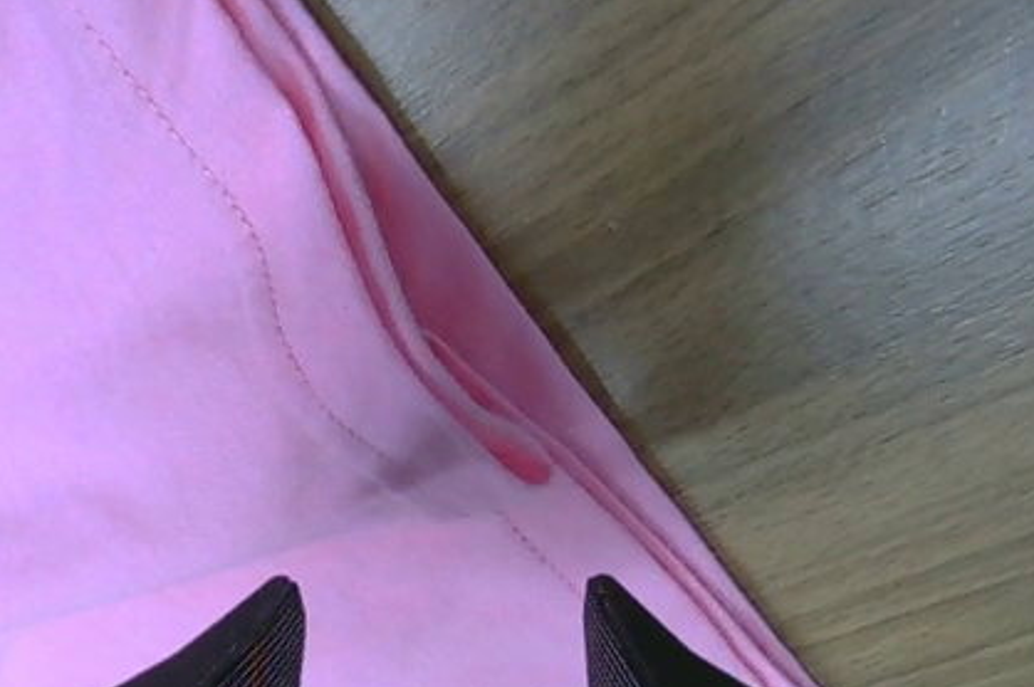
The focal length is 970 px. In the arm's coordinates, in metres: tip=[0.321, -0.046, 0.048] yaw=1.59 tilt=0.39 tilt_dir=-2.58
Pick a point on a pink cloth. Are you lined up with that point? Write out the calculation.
Pink cloth: pixel (105, 329)
Going straight down, the gripper lands at: (482, 481)
Error right in the image ≈ -0.070 m
Error up in the image ≈ 0.025 m
Image right, in the arm's axes = (cos(yaw), sin(yaw)) = (cos(1.59), sin(1.59)) = (-0.019, 1.000)
Image up, in the arm's axes = (-sin(yaw), cos(yaw)) = (-1.000, -0.019)
Move = error right * image right + error up * image up = -0.070 * (-0.019, 1.000) + 0.025 * (-1.000, -0.019) = (-0.024, -0.070) m
Goal = tip + move = (0.321, -0.046) + (-0.024, -0.070) = (0.297, -0.116) m
Length of the move = sqrt((-0.024)^2 + (-0.070)^2) = 0.074 m
Lined up (within 0.02 m)? 0.074 >= 0.02, so no
